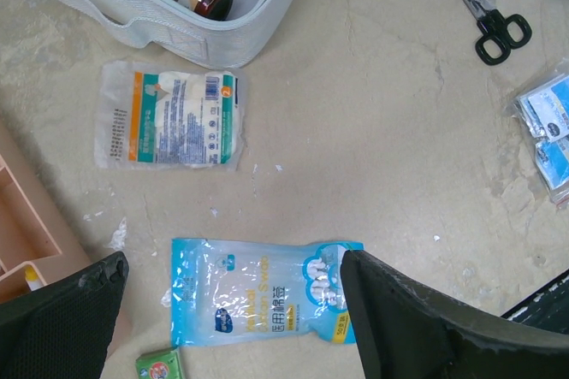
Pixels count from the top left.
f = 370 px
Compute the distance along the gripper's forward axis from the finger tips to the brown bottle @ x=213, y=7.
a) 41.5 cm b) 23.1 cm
b) 23.1 cm
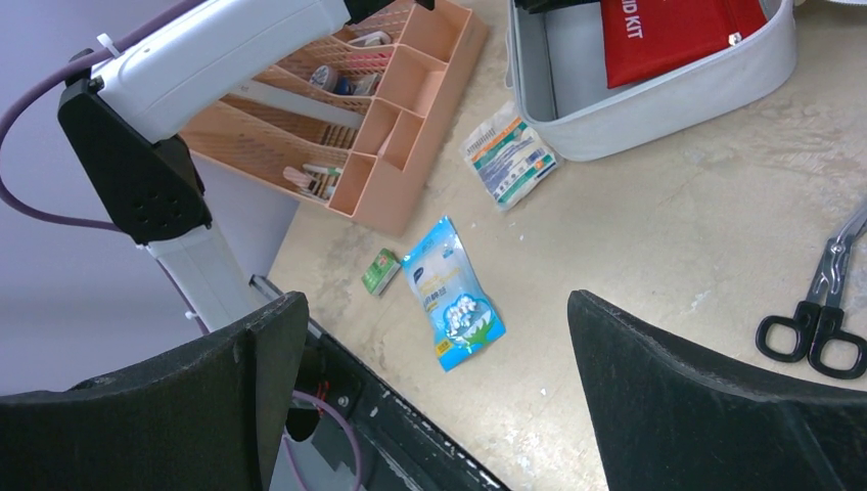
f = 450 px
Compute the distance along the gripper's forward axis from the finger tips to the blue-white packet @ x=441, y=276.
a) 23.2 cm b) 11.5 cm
a) 23.2 cm
